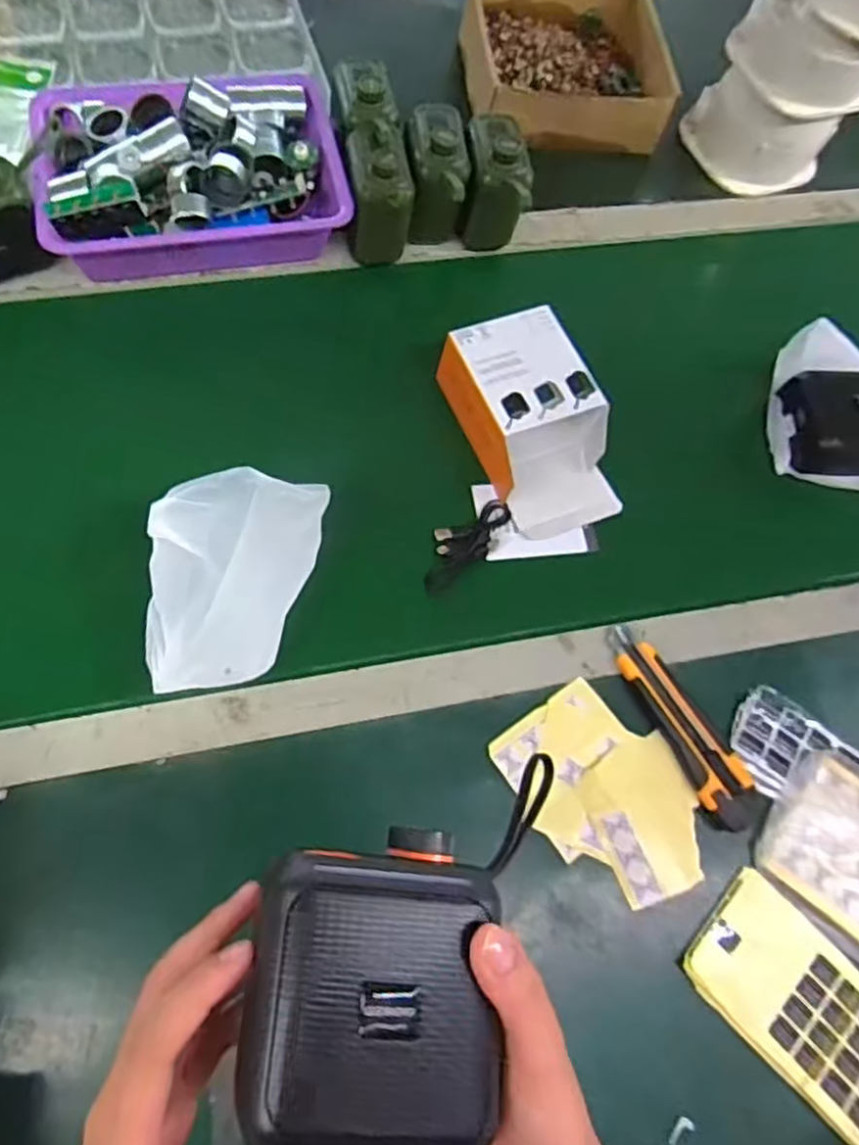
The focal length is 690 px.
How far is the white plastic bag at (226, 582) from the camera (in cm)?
51.6
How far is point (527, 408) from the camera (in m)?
0.558
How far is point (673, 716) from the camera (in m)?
0.515
